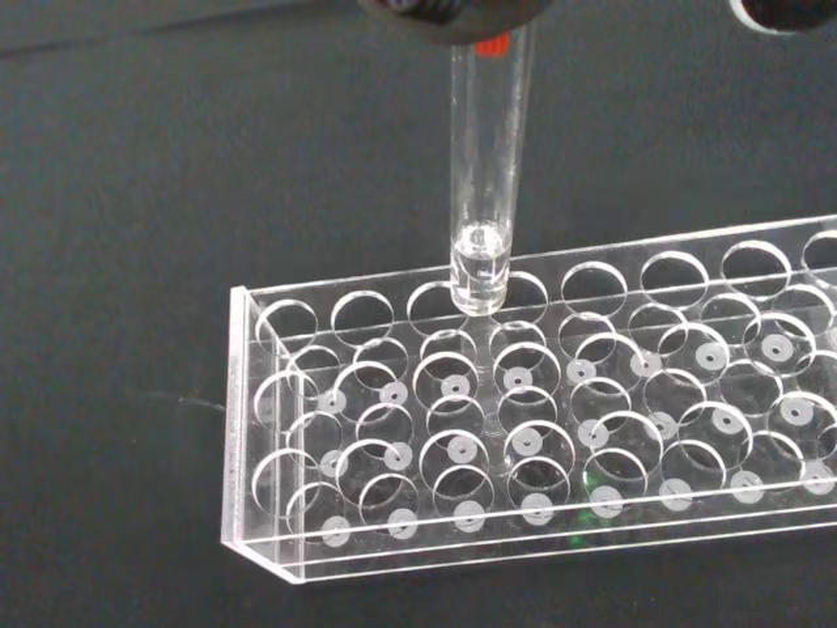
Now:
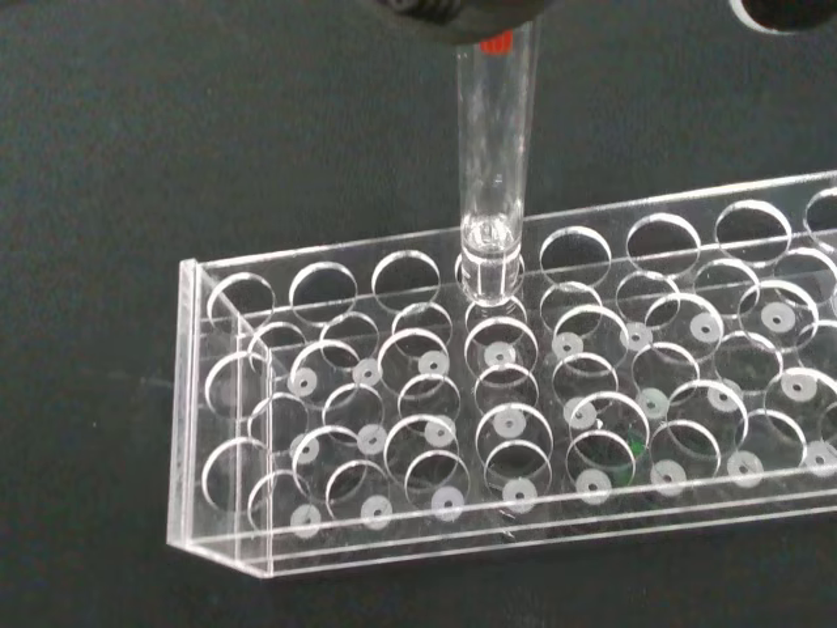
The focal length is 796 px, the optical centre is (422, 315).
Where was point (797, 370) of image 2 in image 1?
[796, 394]
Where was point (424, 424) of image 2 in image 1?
[449, 441]
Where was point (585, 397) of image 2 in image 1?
[601, 416]
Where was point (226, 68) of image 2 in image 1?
[260, 110]
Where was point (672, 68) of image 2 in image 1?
[676, 118]
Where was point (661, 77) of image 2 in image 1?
[665, 126]
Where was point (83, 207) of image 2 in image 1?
[123, 237]
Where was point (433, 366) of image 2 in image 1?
[455, 389]
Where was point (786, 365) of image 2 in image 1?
[786, 390]
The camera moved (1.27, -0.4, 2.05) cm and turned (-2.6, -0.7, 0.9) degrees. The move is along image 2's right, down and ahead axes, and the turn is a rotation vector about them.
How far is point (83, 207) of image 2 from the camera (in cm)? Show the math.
Match in image 1: (123, 237)
Lens distortion: small
Without the rotation = (123, 237) rotated by (2.6, 0.7, -0.9) degrees = (131, 205)
Disparity in x = 131 - 83 = 48 px
Pixels from centre = 131 - 422 = -291 px
Depth = (focal length · move right - pixels from centre · move ahead) / disparity = (796 · 1.27 - (-291) · 2.05) / 48 = (1010.92 - (-596.55)) / 48 = 1607.47 / 48 = 33.5 cm
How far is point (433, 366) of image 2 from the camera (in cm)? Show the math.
Match in image 1: (455, 389)
Lens distortion: small
Without the rotation = (455, 389) rotated by (2.6, 0.7, -0.9) degrees = (466, 352)
Disparity in x = 466 - 433 = 33 px
Pixels from centre = 466 - 422 = 44 px
Depth = (focal length · move right - pixels from centre · move ahead) / disparity = (796 · 1.27 - 44 · 2.05) / 33 = (1010.92 - 90.2) / 33 = 920.72 / 33 = 27.9 cm
